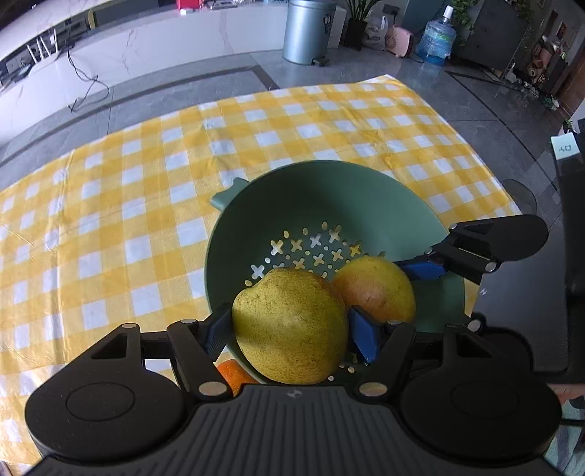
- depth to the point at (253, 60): 49 inches
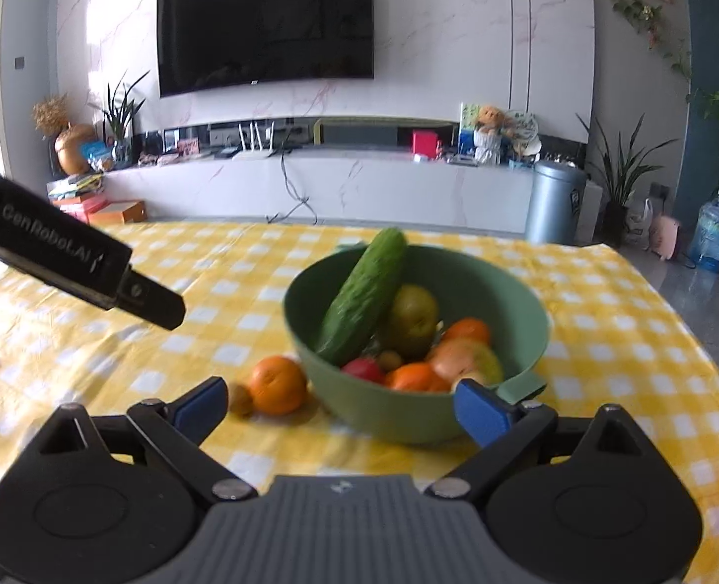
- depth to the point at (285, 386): 10 inches
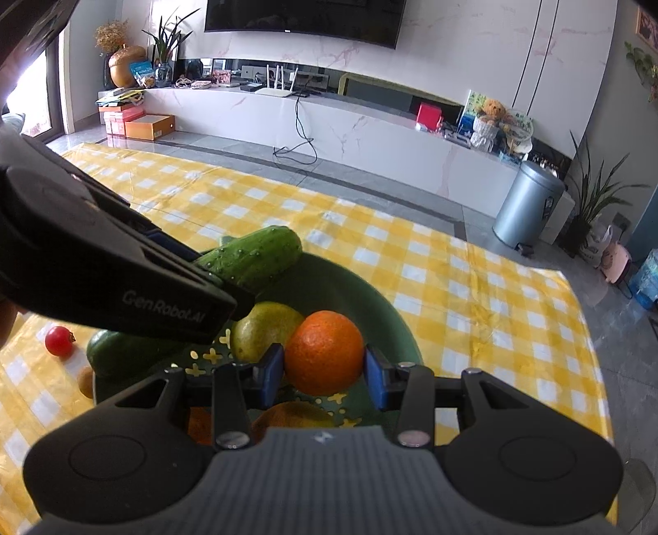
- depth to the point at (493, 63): 46 inches
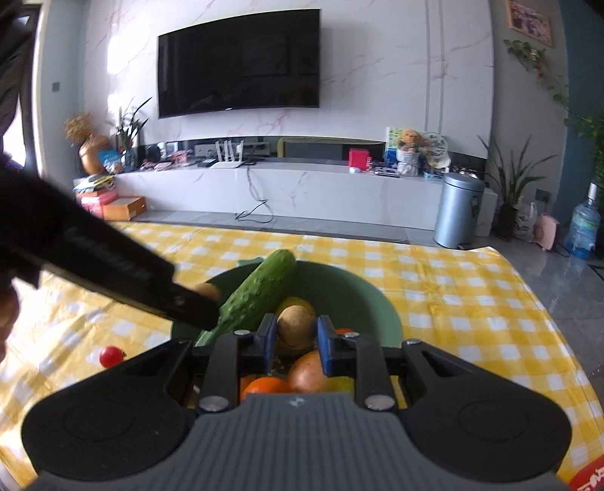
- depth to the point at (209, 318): 5 inches
